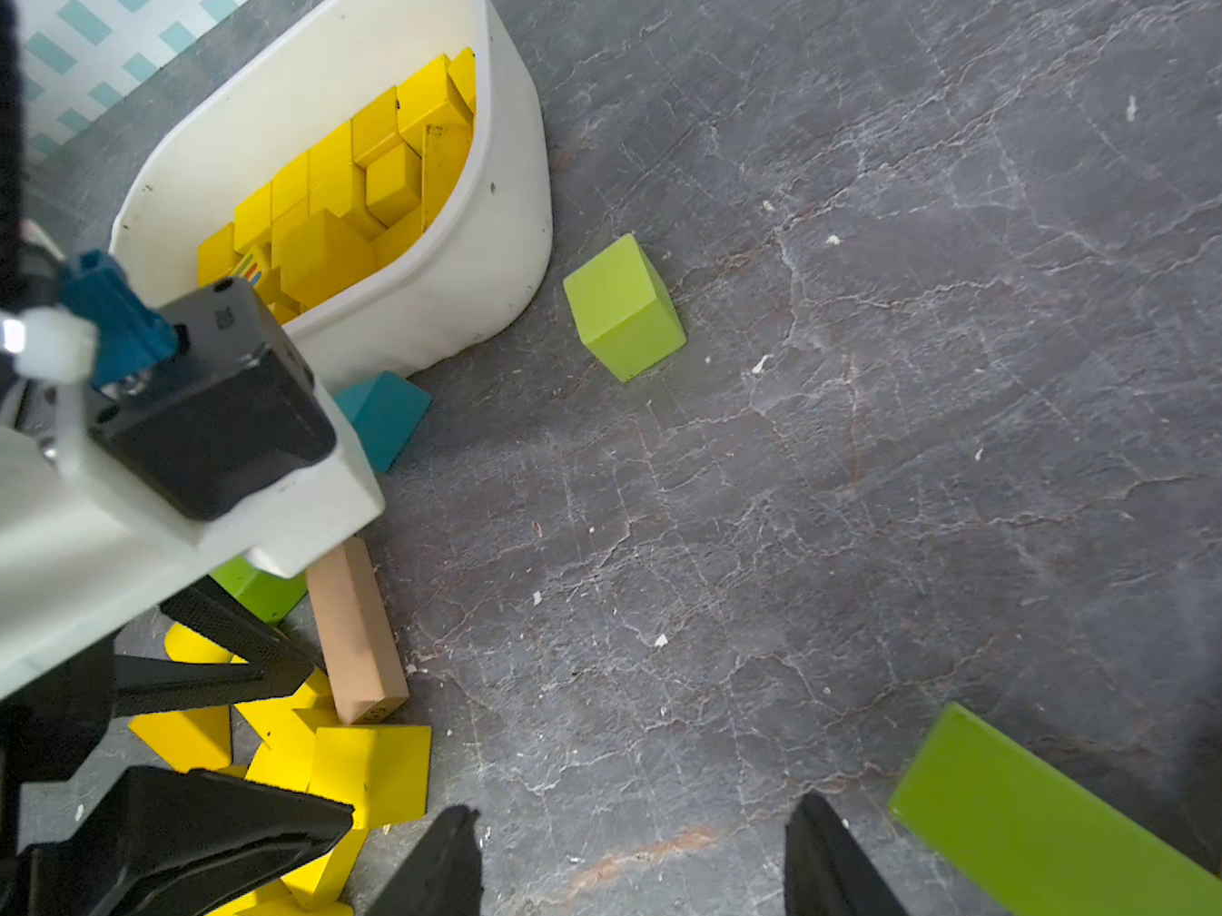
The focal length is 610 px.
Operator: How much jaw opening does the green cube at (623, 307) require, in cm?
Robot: Close to 3.3 centimeters.
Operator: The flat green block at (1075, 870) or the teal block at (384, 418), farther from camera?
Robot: The teal block is the more distant one.
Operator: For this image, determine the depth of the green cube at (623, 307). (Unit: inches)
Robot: Somewhere near 8.2 inches.
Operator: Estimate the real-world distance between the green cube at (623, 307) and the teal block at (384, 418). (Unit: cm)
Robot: Looks like 12.3 centimeters.
